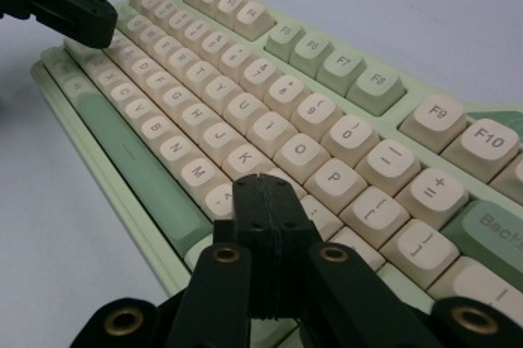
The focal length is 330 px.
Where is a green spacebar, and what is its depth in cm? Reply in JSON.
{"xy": [185, 227], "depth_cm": 13.2}
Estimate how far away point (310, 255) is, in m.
0.068
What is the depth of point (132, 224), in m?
0.145
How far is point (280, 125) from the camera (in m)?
0.145
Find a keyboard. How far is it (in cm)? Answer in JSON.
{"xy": [225, 93], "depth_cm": 16.4}
